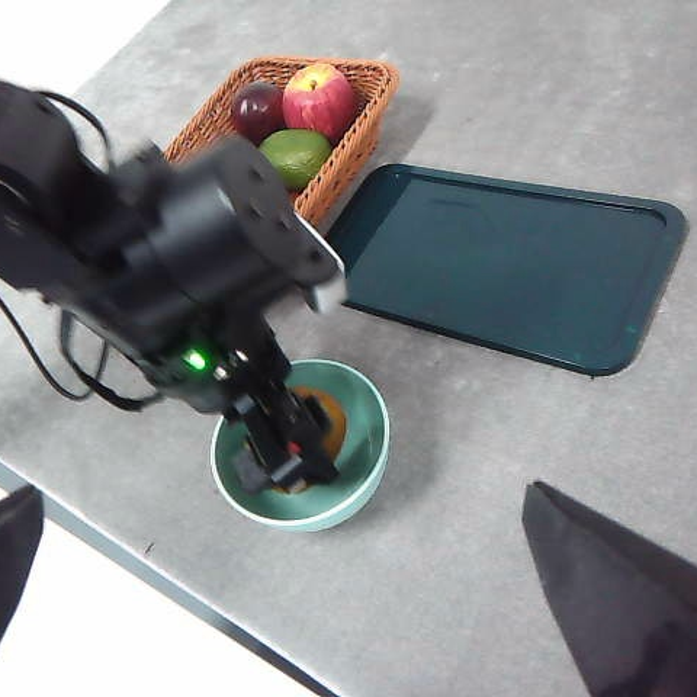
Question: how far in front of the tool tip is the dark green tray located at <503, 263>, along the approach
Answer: 40.2 cm

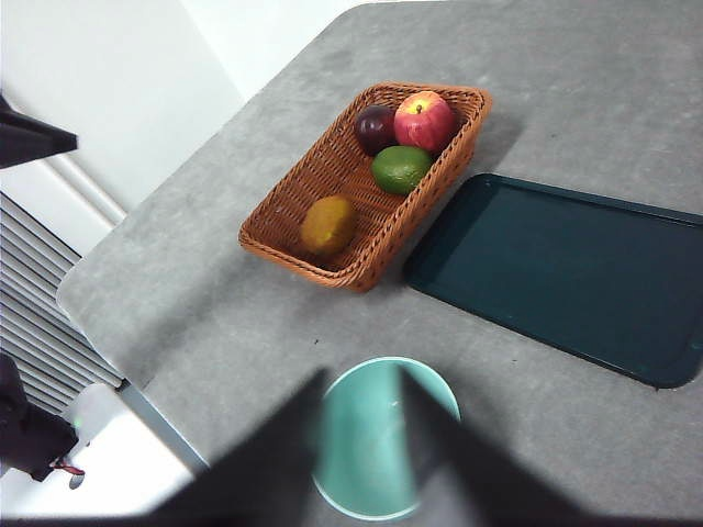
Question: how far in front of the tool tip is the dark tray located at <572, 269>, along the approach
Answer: 30.7 cm

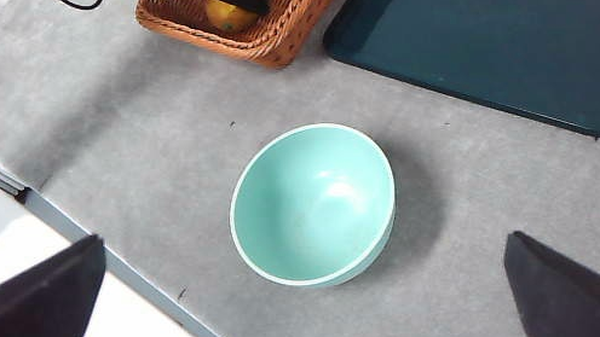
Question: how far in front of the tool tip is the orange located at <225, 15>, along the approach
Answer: 43.1 cm

